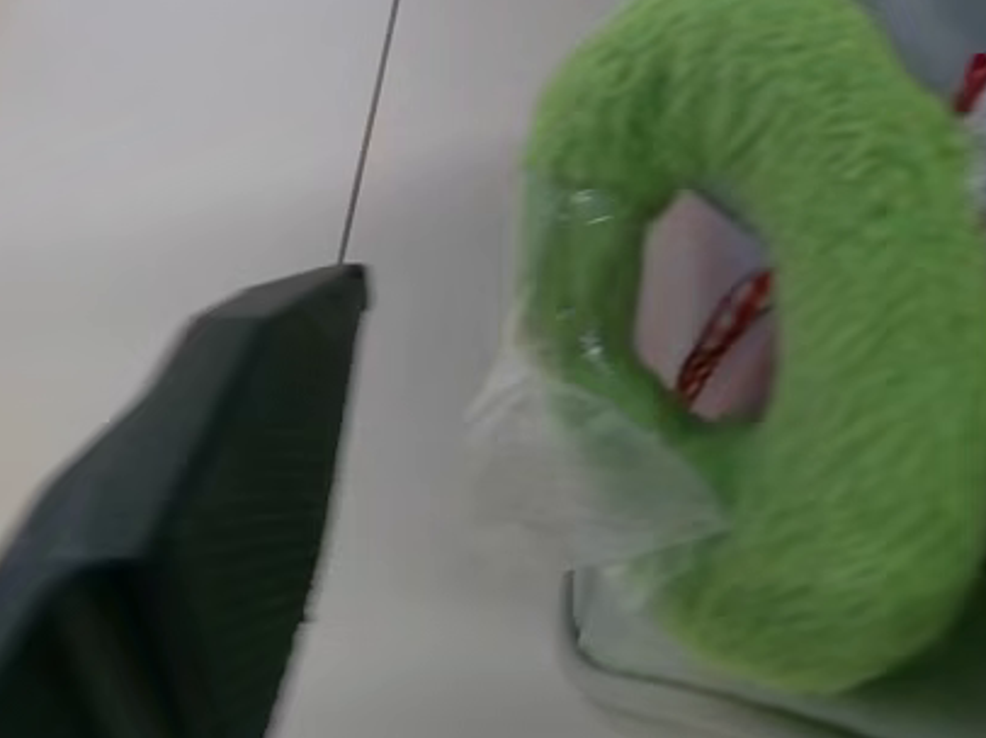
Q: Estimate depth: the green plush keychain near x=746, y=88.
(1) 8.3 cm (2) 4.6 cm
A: 1
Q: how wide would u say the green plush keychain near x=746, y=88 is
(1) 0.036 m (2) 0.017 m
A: 1
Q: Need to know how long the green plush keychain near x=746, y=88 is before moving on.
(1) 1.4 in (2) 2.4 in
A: 2
